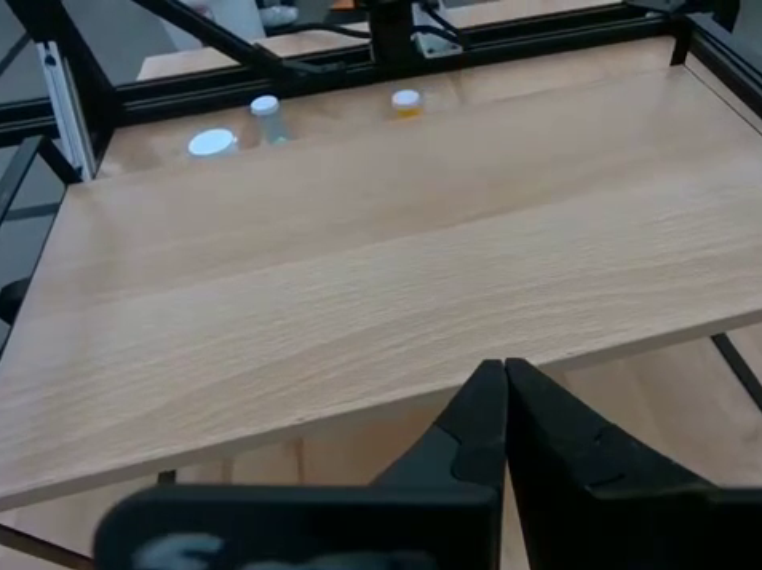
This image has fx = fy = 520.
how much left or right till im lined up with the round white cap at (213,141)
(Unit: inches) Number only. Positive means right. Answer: -8.4
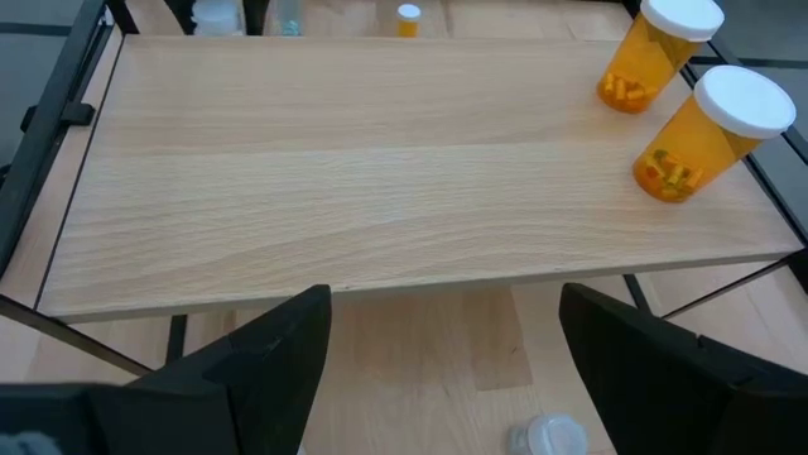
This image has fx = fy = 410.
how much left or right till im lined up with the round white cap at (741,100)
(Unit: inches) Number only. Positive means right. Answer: 5.9
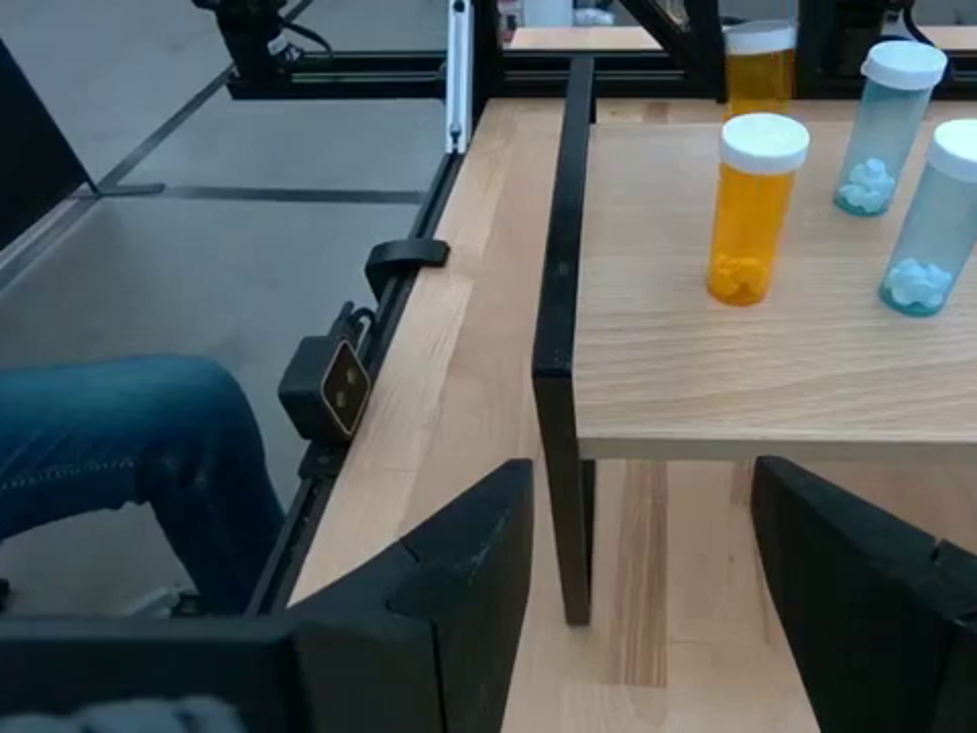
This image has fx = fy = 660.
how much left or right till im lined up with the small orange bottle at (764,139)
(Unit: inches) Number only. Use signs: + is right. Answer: 1.8
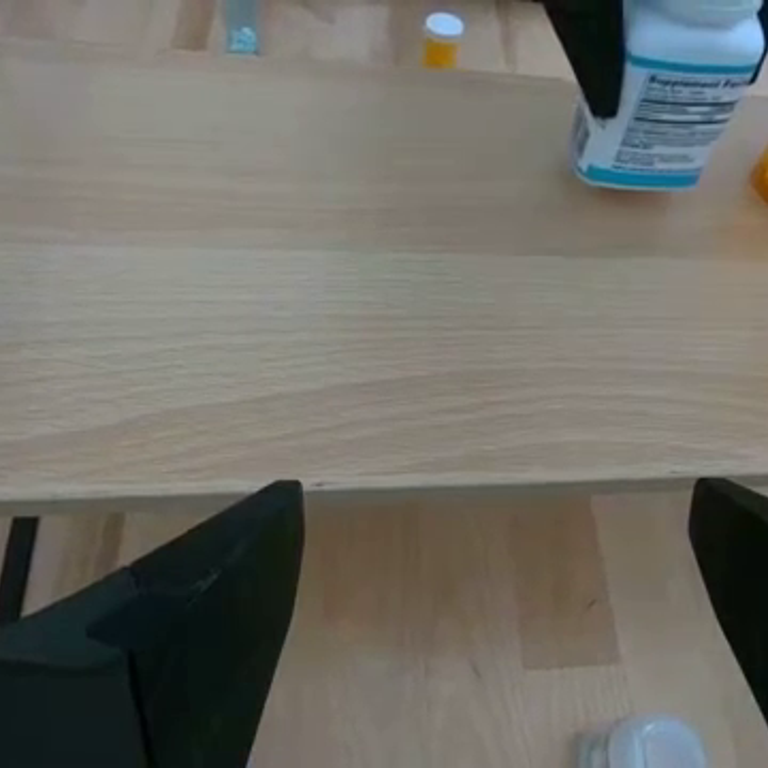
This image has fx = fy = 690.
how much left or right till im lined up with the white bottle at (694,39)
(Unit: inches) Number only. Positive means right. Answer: 2.8
